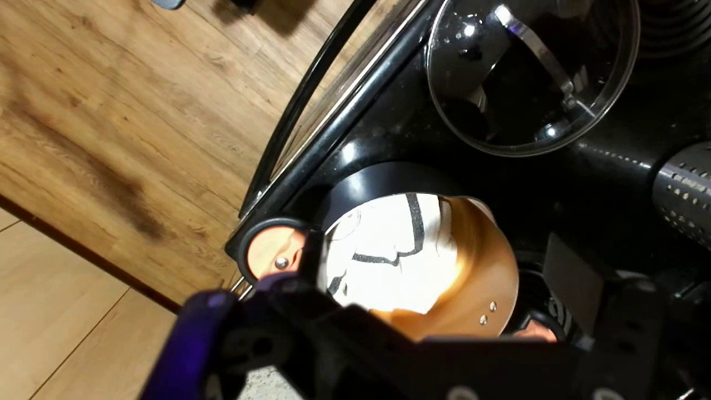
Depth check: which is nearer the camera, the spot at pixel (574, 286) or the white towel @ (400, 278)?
It looks like the spot at pixel (574, 286) is nearer.
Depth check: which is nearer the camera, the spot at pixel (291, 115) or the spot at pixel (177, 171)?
It looks like the spot at pixel (291, 115) is nearer.
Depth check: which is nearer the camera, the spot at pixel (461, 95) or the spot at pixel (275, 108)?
It looks like the spot at pixel (461, 95) is nearer.
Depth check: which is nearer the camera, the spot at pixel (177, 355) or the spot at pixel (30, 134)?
It looks like the spot at pixel (177, 355) is nearer.
